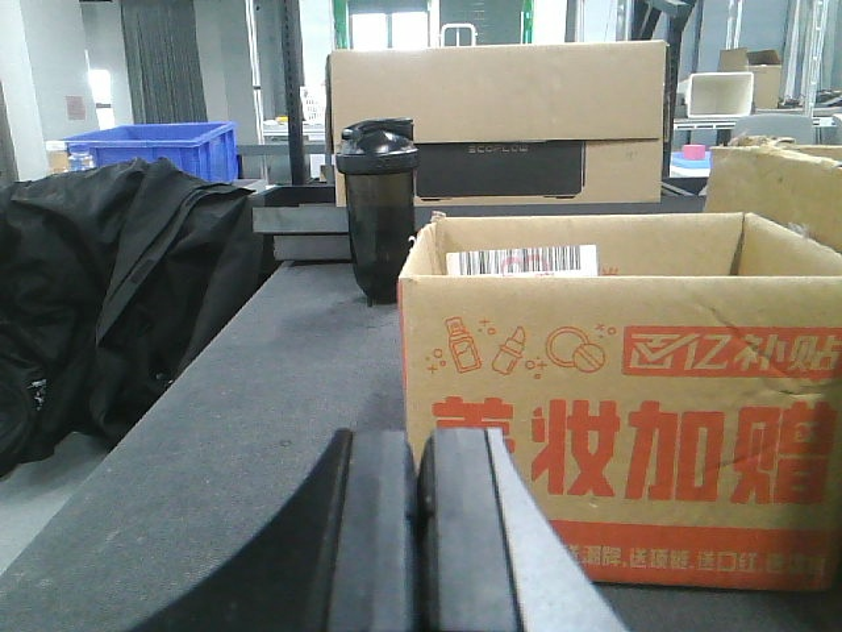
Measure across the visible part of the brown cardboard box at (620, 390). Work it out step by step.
True size ~ 21.5 cm
Edges: (620, 216), (620, 581)
Size in the image = 581 - 216 = 365 px
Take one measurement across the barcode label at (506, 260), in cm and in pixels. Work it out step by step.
True size ~ 9.8 cm
Edges: (446, 260), (597, 260)
Size in the image = 597 - 446 = 151 px
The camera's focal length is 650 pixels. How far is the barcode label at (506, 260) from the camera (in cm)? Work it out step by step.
Distance = focal length * true size / size in the image = 650 * 9.8 / 151 = 42.2 cm
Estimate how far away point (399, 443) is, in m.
0.094
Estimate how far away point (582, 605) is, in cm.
6.6
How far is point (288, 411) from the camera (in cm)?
50.1
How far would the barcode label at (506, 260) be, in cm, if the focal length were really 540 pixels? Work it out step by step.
Distance = focal length * true size / size in the image = 540 * 9.8 / 151 = 35.0 cm
